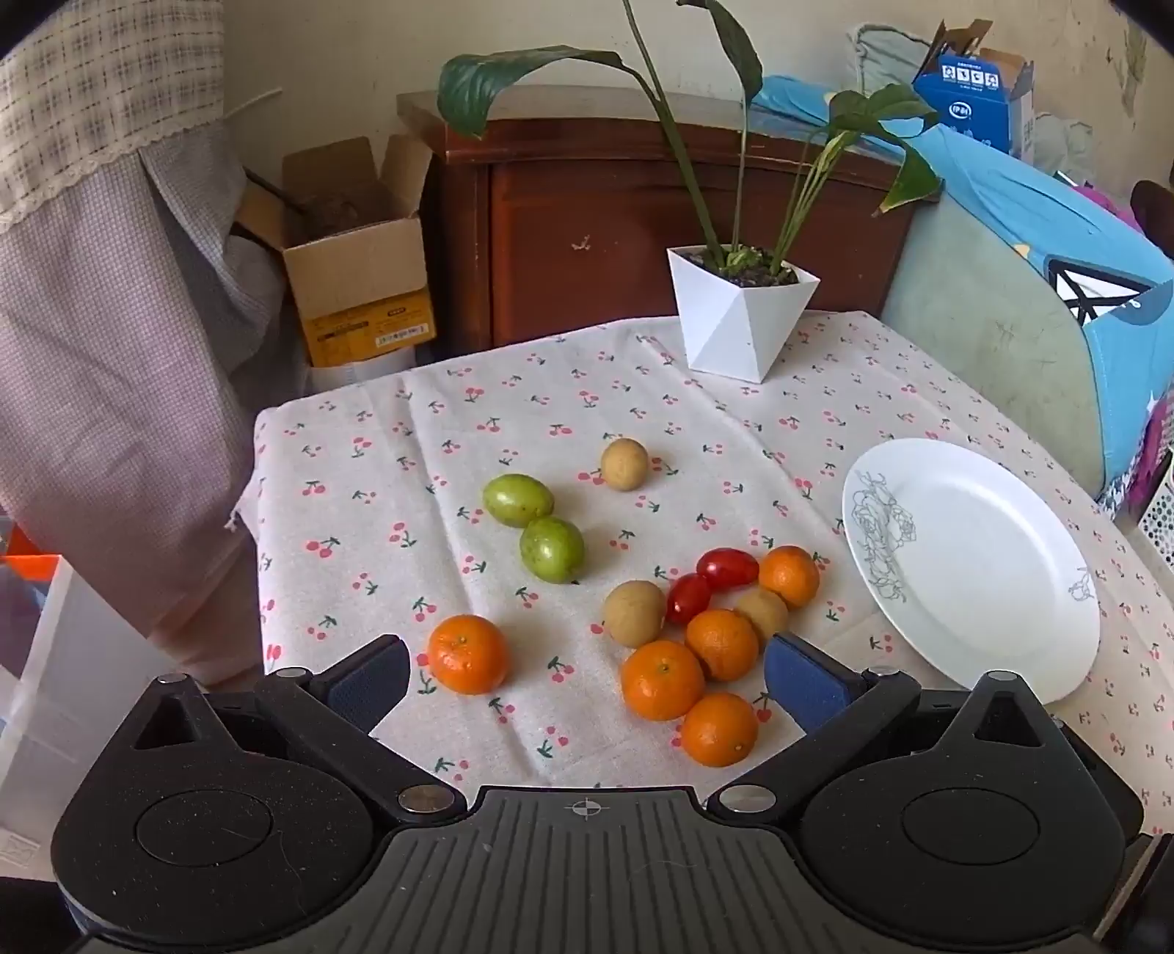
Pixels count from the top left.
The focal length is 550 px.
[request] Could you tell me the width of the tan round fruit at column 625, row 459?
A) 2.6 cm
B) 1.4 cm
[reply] A
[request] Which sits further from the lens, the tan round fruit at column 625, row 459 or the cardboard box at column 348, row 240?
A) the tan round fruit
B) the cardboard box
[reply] B
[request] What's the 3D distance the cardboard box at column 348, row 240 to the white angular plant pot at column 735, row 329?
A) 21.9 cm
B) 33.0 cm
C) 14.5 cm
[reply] B
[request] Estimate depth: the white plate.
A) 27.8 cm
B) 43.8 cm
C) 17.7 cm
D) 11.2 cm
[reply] A
